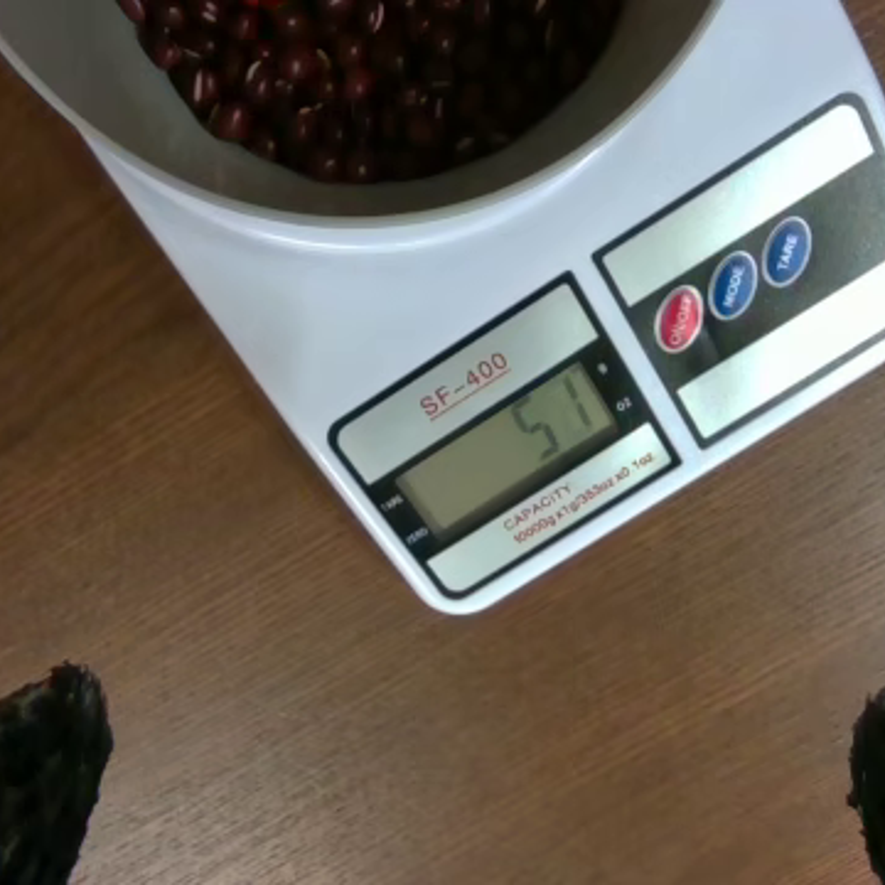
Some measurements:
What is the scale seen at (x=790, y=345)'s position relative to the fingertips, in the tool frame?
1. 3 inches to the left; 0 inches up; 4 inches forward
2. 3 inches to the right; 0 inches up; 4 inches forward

2. 3 inches to the right; 0 inches up; 4 inches forward

